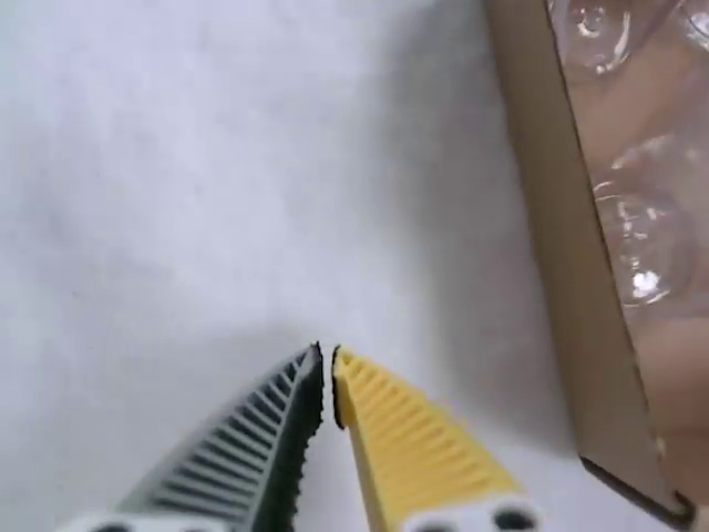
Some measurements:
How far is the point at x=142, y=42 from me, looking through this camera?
7.5 inches
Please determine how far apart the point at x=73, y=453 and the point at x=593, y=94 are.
8.4 inches
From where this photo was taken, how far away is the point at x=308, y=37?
7.3 inches
